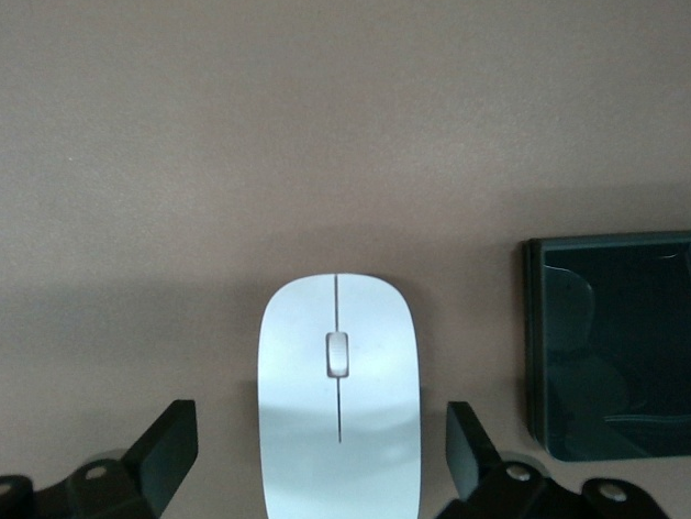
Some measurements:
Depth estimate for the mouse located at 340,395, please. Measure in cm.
14.4 centimeters
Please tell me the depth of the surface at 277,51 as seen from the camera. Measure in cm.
16.1 centimeters
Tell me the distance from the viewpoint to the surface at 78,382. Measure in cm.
16.9 centimeters
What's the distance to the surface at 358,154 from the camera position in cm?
16.3 centimeters
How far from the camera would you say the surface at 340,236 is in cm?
16.5 centimeters
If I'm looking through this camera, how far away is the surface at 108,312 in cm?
16.7 centimeters
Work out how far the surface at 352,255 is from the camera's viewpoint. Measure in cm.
16.5 centimeters
